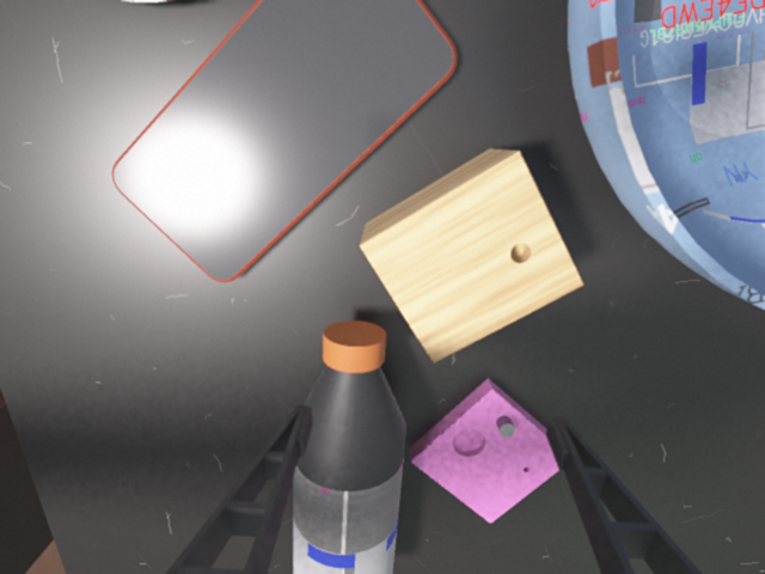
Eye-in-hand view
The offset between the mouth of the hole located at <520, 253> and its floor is 1 cm.
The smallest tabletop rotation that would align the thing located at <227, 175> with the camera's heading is 46°.
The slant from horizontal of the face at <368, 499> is 24°.
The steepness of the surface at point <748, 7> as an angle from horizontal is 0°.
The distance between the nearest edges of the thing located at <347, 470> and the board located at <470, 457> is 1 cm.
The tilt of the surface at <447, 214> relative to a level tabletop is 0°.
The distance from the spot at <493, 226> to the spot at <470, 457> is 15 cm.
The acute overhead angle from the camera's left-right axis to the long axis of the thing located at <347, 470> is 86°.
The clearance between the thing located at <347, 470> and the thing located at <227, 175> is 5 cm.
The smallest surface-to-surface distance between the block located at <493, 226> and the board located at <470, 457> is 5 cm.
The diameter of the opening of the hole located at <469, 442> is 2 cm.
